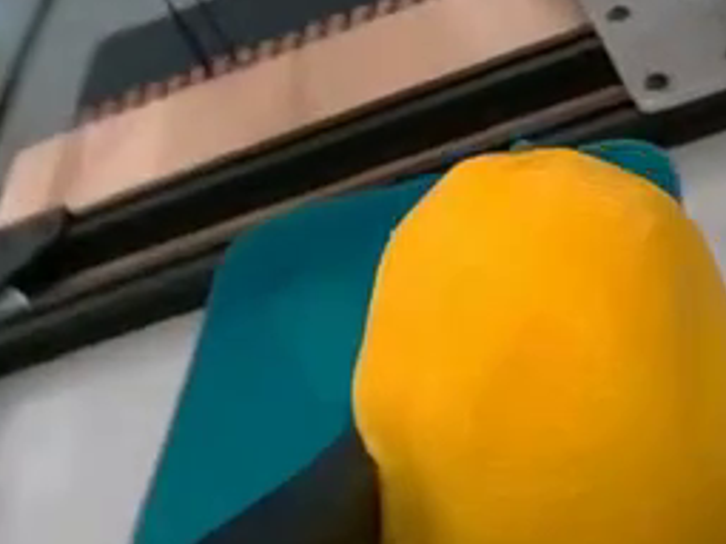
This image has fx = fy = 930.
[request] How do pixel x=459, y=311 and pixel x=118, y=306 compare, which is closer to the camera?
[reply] Pixel x=459, y=311 is nearer the lens.
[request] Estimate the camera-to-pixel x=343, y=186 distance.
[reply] Around 382 millimeters.
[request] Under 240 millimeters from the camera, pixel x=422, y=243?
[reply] yes
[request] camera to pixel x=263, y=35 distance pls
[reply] Around 2490 millimeters.
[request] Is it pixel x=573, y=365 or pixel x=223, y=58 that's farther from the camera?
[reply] That's pixel x=223, y=58.
